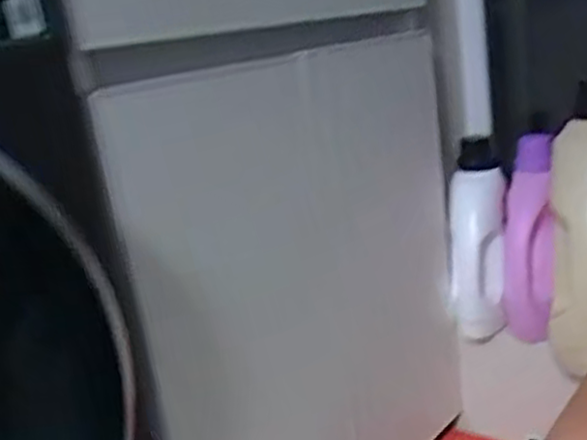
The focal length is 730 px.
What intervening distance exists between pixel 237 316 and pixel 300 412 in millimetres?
243

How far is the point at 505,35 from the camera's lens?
1.253 meters

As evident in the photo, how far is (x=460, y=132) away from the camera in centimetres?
117.8

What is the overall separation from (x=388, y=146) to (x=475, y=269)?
0.228 metres

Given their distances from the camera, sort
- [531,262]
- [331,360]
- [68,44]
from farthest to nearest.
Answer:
[331,360]
[531,262]
[68,44]

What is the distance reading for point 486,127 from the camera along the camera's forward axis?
122.7cm

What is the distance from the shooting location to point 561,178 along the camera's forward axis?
0.933 metres

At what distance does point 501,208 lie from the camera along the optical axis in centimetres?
109.7

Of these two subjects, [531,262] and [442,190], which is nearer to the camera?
[531,262]

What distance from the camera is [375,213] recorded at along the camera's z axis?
1070 mm

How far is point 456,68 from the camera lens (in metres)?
1.168

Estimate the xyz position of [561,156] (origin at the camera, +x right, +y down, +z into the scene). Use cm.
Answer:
(35.4, -8.5, 94.3)

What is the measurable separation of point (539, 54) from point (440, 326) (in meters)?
0.602

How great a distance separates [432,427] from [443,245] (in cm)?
35.9

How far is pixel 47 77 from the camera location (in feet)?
1.918

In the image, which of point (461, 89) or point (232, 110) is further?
point (461, 89)

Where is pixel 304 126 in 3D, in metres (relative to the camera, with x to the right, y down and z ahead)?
(0.013, -0.111, 0.872)

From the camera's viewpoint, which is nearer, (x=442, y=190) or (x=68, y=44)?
(x=68, y=44)

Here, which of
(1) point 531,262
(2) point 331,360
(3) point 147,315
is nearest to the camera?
(3) point 147,315

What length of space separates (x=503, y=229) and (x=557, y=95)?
484 millimetres

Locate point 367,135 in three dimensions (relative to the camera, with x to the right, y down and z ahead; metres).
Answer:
(0.103, -0.116, 1.007)

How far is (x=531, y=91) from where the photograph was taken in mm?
1368

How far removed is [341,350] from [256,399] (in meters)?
0.151
